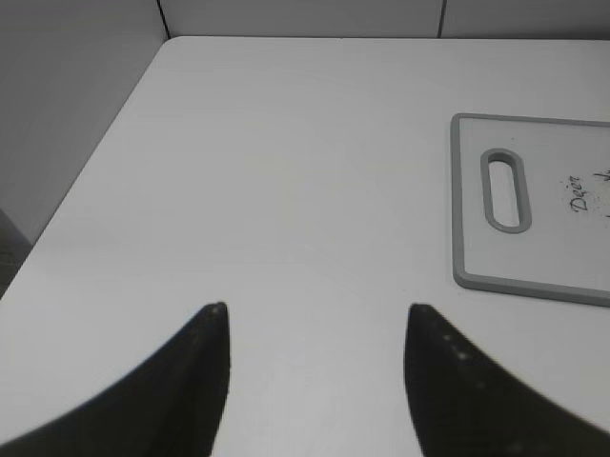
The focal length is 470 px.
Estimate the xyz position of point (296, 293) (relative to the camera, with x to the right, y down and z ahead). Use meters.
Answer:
(-0.010, 0.067, 0.396)

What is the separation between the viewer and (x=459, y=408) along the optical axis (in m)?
0.081

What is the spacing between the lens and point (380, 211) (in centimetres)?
44.9

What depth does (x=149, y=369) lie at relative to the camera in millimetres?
86

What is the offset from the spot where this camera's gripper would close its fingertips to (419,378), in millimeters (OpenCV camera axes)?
(23, 4, -14)

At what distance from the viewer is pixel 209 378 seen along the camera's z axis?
0.100 m

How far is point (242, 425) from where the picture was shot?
1.081 feet

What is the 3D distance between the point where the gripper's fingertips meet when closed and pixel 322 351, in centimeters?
25.2

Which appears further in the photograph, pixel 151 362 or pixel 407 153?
pixel 407 153

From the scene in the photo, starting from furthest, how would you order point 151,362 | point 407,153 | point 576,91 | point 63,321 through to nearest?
1. point 576,91
2. point 407,153
3. point 63,321
4. point 151,362

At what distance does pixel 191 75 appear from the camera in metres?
0.626

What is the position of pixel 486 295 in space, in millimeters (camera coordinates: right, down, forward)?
(146, 66, 385)

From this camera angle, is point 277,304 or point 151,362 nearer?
point 151,362

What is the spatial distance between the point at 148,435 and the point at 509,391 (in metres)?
0.057

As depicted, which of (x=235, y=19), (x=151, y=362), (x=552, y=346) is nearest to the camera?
(x=151, y=362)

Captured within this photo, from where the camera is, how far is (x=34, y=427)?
1.106 feet

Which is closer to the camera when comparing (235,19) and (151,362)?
(151,362)

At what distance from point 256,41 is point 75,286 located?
427 millimetres

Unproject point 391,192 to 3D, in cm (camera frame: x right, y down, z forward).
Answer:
(8.2, -2.2, 46.5)

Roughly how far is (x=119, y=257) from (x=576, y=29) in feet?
2.083

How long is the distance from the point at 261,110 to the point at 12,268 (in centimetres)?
31.0

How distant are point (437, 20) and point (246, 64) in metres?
0.267

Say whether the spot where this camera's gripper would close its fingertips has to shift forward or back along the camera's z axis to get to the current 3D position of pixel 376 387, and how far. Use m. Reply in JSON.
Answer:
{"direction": "forward", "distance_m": 0.221}

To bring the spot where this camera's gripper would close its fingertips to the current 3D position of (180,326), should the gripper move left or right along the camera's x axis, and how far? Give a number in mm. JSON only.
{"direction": "left", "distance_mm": 107}

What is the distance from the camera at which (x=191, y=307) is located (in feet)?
1.293

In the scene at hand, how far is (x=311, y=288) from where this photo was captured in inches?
15.70

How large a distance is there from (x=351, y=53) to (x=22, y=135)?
40.7cm
